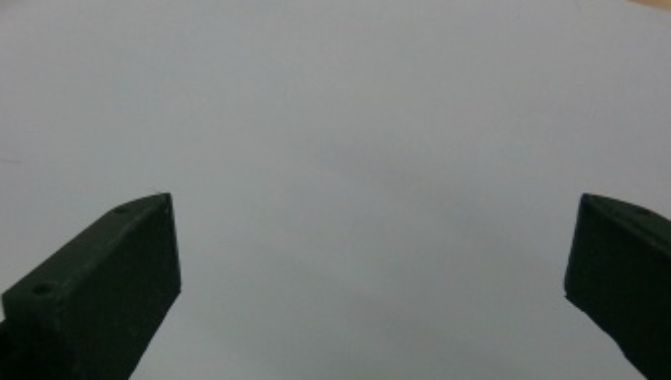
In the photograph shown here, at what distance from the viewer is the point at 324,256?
0.18m

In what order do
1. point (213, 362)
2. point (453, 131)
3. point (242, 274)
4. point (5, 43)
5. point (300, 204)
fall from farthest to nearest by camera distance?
point (5, 43) > point (453, 131) > point (300, 204) > point (242, 274) > point (213, 362)

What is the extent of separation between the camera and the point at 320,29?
0.28 metres

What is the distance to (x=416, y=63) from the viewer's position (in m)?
0.26

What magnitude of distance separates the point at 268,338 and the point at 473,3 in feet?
0.89

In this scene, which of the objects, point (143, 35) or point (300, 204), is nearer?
point (300, 204)

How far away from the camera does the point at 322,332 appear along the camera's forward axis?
0.16 metres

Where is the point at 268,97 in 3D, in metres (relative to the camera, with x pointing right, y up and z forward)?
(-0.037, 0.051, 0.240)

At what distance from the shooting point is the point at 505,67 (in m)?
0.27

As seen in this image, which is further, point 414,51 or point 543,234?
point 414,51

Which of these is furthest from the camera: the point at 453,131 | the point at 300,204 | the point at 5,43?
the point at 5,43

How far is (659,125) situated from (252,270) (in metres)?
0.23

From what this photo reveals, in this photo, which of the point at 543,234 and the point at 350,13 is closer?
the point at 543,234

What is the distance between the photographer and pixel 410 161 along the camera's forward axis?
214mm

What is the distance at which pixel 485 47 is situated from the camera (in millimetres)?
277

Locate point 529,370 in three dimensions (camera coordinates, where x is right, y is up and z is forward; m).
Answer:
(0.069, -0.064, 0.155)

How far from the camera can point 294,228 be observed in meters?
0.19

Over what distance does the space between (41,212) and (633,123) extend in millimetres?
300

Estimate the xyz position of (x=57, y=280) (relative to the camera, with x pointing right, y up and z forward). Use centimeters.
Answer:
(-3.9, -1.3, 6.2)

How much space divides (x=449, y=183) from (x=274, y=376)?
0.12 metres

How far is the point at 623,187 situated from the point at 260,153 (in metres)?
0.18

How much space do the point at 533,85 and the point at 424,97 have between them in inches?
2.66

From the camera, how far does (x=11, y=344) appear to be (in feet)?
0.20
